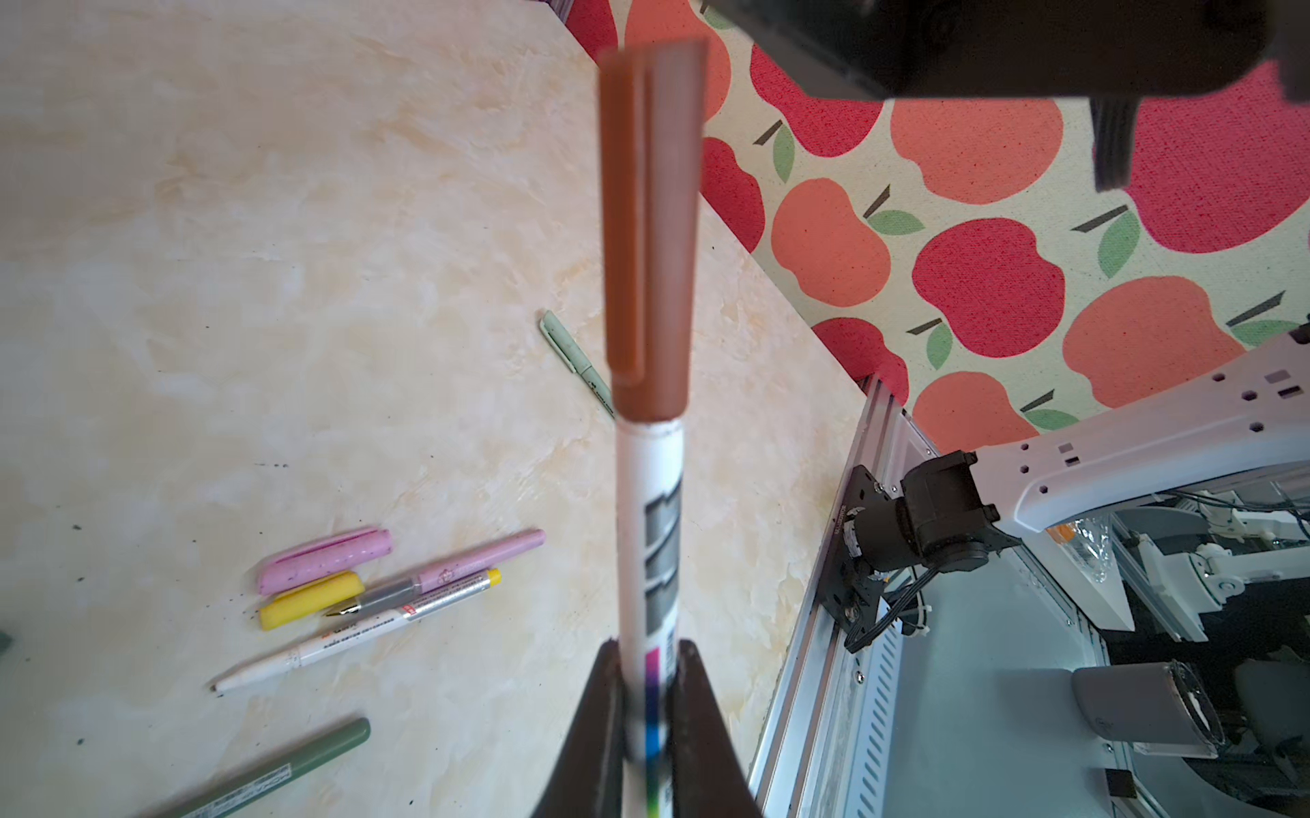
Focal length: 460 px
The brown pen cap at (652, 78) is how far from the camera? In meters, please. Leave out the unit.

0.045

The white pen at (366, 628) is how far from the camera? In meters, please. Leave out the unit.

0.235

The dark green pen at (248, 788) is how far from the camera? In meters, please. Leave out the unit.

0.189

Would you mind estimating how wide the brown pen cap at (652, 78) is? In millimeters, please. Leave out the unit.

10

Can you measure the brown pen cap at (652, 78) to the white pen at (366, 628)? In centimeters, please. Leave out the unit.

27.6

